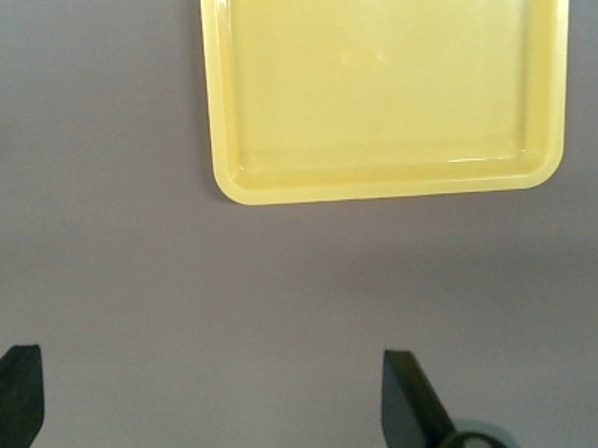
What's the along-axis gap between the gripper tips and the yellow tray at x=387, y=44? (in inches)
15.9 in.
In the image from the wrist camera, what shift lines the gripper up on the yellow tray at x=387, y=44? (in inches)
5.5 in right, then 4.6 in up.
